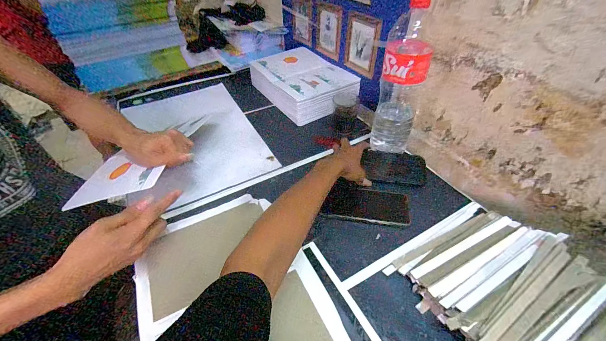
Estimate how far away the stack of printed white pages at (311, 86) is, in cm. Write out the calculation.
Edge pixels: (266, 56), (331, 114)
Actual size parallel to the image plane ≈ 26.9 cm
Size in the image = √((331 − 266)² + (114 − 56)²) = 87 px
Focal length ≈ 260 px
Distance = focal length × actual size / size in the image = 260 × 26.9 / 87 = 80.4 cm
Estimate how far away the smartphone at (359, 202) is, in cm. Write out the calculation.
Edge pixels: (325, 199), (409, 212)
Actual size parallel to the image plane ≈ 17.2 cm
Size in the image = √((409 − 325)² + (212 − 199)²) = 85 px
Distance = focal length × actual size / size in the image = 260 × 17.2 / 85 = 52.6 cm
